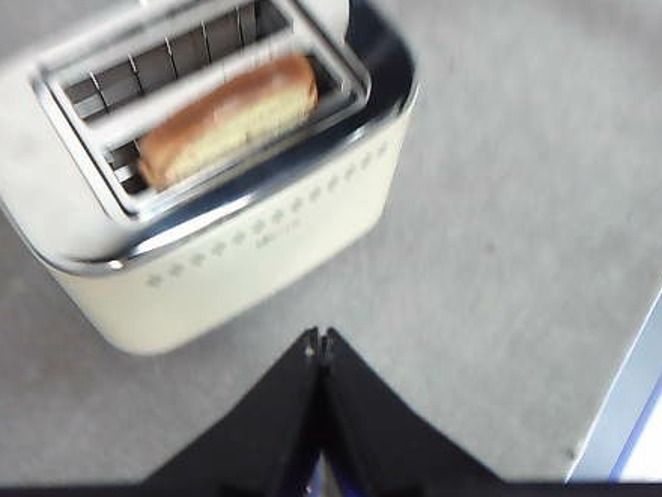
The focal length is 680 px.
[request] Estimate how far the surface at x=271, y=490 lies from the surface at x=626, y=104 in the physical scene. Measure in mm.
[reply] 646 mm
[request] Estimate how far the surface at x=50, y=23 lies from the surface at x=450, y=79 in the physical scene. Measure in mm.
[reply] 381 mm
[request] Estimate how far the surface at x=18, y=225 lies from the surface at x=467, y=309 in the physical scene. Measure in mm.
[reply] 336 mm
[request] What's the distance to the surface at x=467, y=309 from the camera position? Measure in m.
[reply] 0.546 m
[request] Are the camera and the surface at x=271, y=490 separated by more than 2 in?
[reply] yes
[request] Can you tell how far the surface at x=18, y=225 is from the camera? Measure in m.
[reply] 0.358 m
